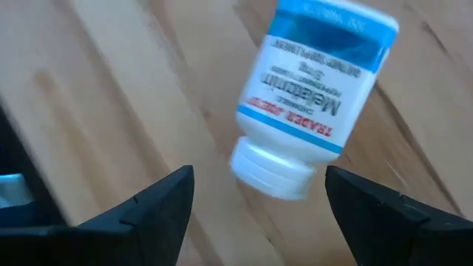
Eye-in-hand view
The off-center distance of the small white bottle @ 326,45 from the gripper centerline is 22 millimetres to the right.
